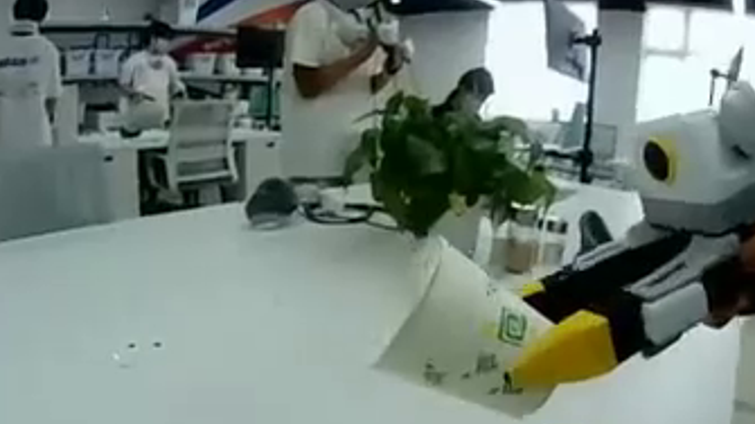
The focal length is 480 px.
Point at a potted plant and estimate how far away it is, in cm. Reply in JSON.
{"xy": [438, 154], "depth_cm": 80.5}
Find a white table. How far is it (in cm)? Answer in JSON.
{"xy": [32, 352], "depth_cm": 42.1}
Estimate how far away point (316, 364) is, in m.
0.52
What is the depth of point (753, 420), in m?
1.54
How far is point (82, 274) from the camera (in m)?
0.67
